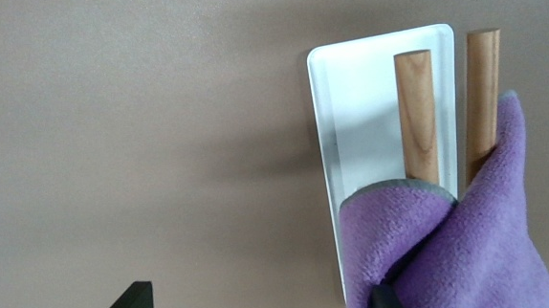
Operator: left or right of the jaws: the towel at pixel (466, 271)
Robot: Right
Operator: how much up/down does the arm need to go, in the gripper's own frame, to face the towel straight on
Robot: Up 1.9cm
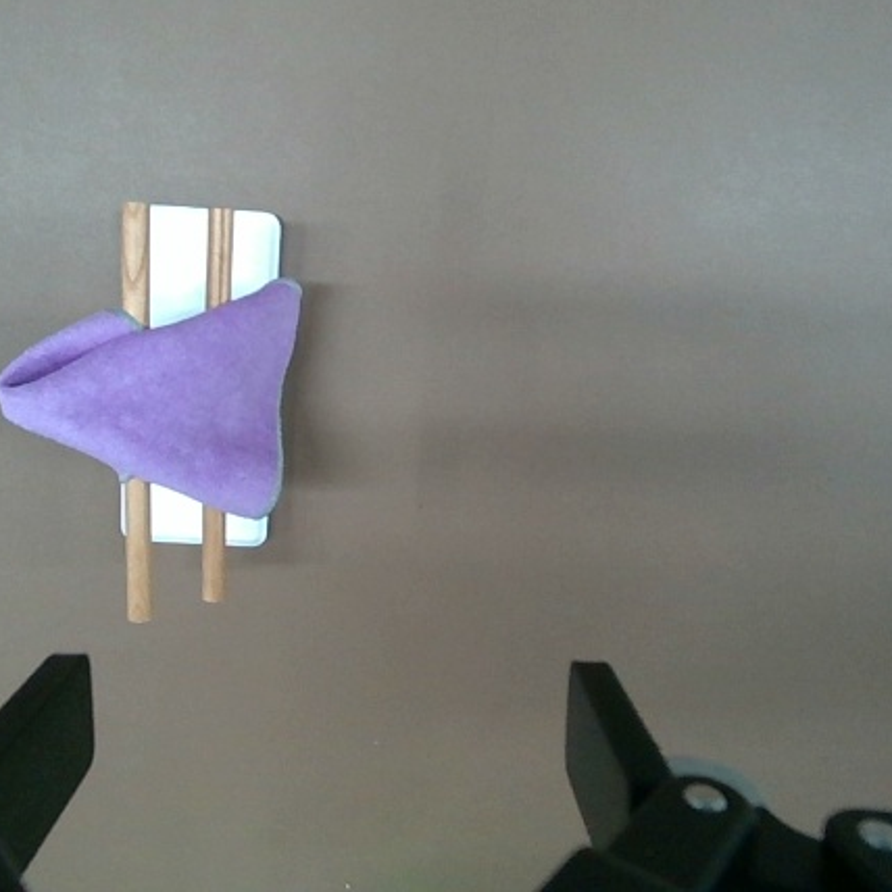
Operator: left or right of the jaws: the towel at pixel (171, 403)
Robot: Left
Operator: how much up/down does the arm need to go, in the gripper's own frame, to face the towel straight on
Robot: Up 3.7cm
